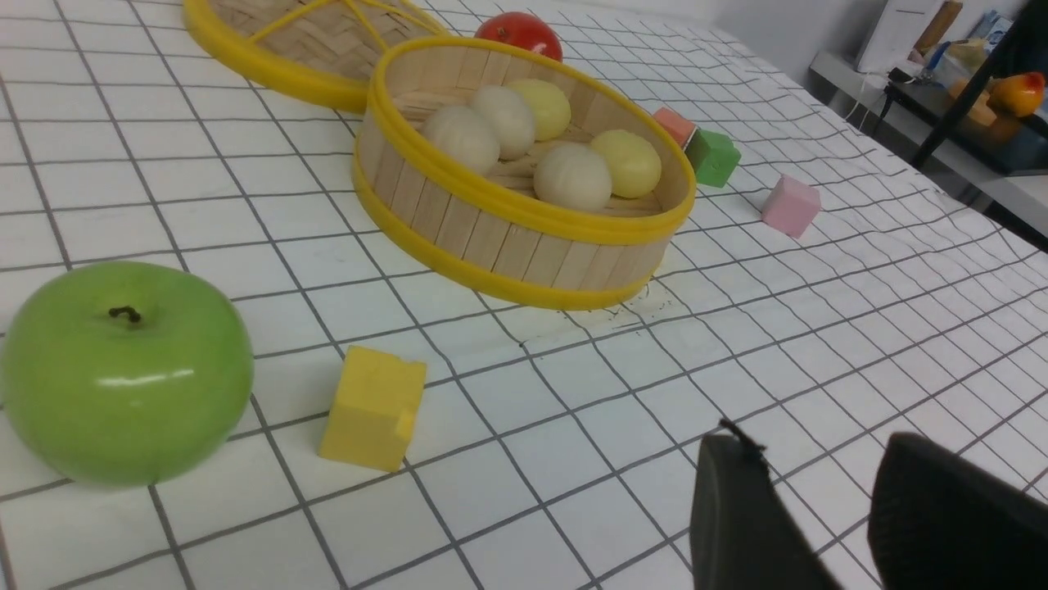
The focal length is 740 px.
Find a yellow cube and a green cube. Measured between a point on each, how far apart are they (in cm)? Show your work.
Yellow cube: pixel (369, 431), depth ≈ 29.7 cm
Green cube: pixel (711, 152), depth ≈ 62.2 cm
Offset in the image plane ≈ 28.1 cm
Depth offset = 62.2 - 29.7 = 32.5 cm
Distance = sqrt(offset in the image plane^2 + depth offset^2) = sqrt(28.1^2 + 32.5^2) = 43.0 cm
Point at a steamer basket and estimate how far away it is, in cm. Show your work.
Location: (544, 255)
Edge pixels: (367, 110), (668, 242)
Size in pixels = sqrt((668 - 367)^2 + (242 - 110)^2) = 329 px
True size ≈ 19.4 cm
Distance from the camera = focal length * true size / size in pixels = 740 * 19.4 / 329 = 43.6 cm
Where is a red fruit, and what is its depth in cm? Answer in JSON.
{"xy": [518, 29], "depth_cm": 56.2}
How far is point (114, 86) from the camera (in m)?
0.45
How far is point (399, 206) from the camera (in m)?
0.42
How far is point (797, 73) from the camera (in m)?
1.32
